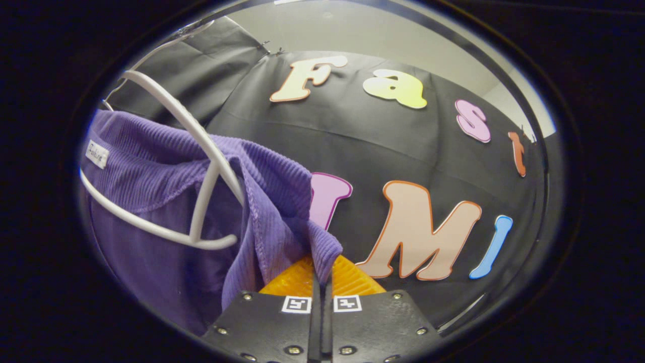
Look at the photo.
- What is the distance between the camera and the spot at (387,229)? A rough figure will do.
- Approx. 0.34 m.
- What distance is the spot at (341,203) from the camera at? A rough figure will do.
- Approx. 0.38 m.
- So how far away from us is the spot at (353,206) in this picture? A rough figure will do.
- Approx. 0.38 m.
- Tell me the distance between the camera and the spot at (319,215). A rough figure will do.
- Approx. 0.39 m.
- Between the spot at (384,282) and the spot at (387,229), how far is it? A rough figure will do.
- Approx. 0.18 m.
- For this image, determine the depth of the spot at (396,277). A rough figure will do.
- Approx. 0.33 m.
